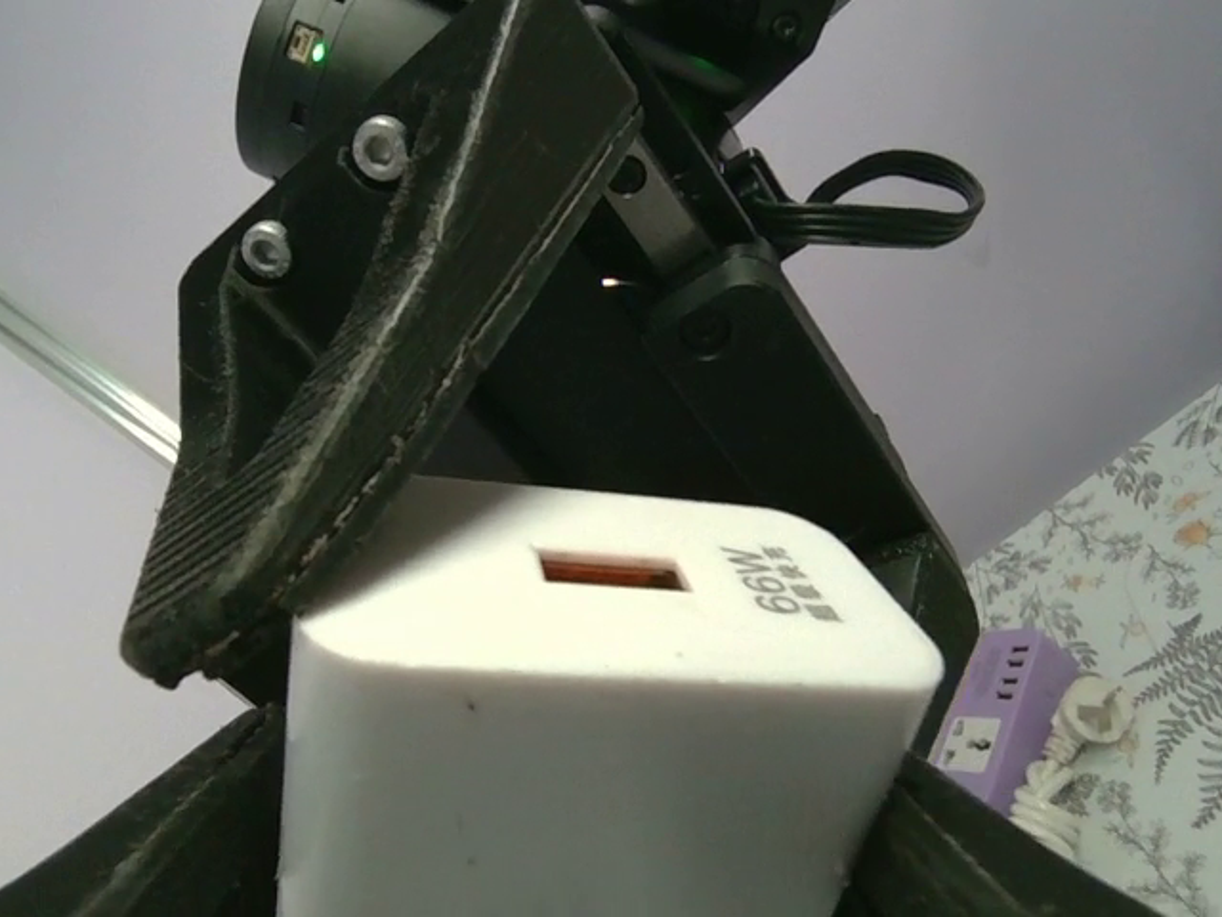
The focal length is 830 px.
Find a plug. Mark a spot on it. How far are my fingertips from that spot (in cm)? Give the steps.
Where the fingertips would meet: pixel (546, 755), depth ≈ 9.5 cm
Plug: pixel (613, 679), depth ≈ 5.5 cm
Forward = object depth - fingertip depth = 5.5 - 9.5 = -4.0 cm
Right of the fingertips ≈ 0.4 cm
Down from the fingertips ≈ -2.0 cm
Straight-line distance = sqrt(forward^2 + right^2 + down^2) = sqrt((-4.0)^2 + 0.4^2 + (-2.0)^2) = 4.5 cm
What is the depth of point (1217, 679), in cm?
40.3
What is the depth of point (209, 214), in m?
0.708
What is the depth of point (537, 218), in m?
0.079
